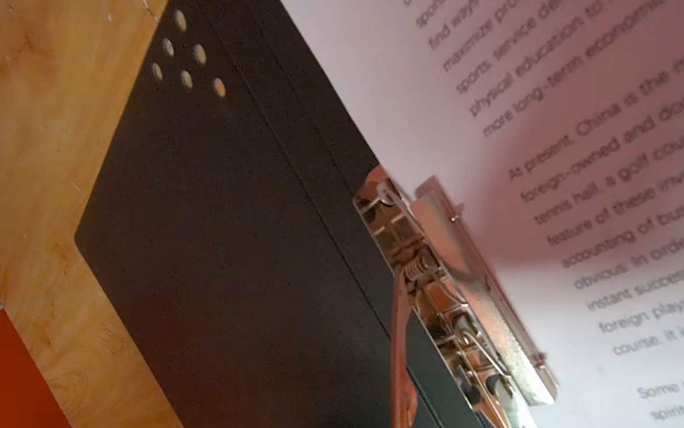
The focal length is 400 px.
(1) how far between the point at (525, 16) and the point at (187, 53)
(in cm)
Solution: 14.1
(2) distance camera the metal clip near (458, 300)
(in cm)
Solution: 12.4
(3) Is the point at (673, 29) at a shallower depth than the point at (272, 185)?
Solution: Yes.
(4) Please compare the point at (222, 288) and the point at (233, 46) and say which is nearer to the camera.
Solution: point at (233, 46)
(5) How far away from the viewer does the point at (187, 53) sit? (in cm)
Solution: 18.3
